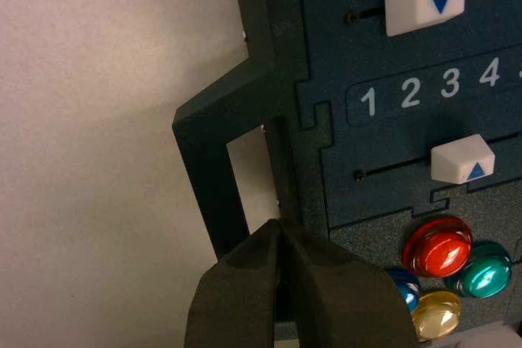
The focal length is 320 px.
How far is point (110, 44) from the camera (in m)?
0.17
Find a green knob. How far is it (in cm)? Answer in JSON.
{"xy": [481, 279], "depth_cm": 14.7}
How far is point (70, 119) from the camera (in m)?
0.18
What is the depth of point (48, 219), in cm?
20.5
